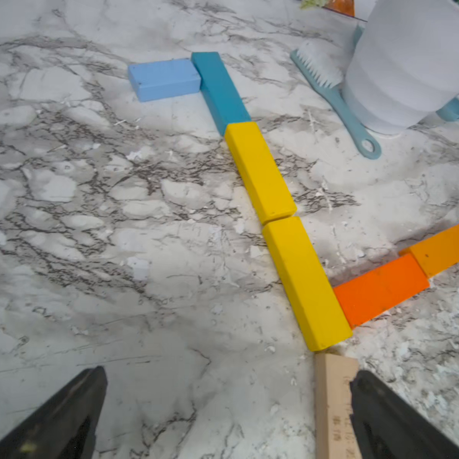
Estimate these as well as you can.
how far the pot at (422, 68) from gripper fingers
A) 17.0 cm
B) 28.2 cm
B
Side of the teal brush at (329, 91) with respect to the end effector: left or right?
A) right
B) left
A
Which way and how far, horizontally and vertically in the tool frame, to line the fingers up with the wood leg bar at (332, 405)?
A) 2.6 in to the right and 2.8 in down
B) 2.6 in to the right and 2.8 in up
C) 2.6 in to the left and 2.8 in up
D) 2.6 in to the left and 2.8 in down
A
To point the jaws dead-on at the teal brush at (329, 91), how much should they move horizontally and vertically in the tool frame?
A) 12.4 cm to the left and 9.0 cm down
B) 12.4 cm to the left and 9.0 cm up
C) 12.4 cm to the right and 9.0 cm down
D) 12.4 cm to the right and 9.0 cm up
D
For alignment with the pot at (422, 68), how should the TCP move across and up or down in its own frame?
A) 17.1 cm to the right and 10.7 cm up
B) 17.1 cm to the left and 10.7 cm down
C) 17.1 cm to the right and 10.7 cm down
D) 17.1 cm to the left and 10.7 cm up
A
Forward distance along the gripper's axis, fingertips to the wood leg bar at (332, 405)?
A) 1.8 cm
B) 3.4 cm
B
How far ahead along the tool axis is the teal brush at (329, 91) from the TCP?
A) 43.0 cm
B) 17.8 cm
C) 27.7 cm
C
